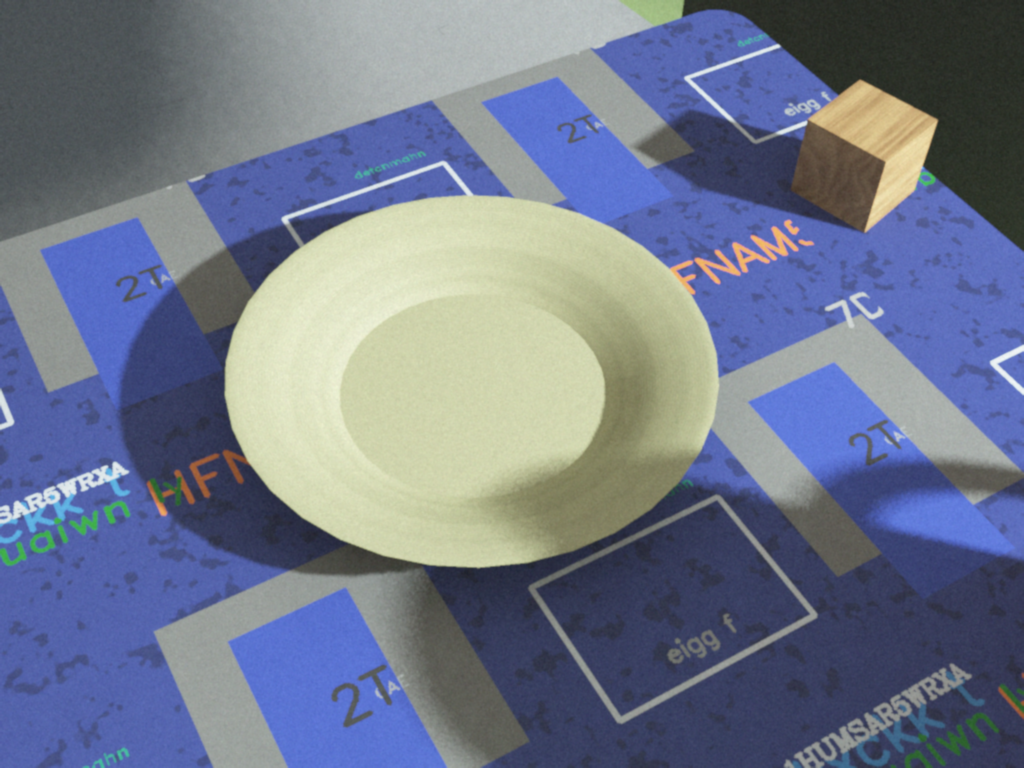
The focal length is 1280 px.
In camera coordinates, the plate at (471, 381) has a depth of 0.383 meters.
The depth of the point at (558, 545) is 0.329 meters.
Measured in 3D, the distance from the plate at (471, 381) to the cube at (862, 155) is 0.150 meters.
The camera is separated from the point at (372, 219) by 0.408 meters.
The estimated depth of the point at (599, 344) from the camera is 0.391 meters.
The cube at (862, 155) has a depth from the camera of 0.417 meters.
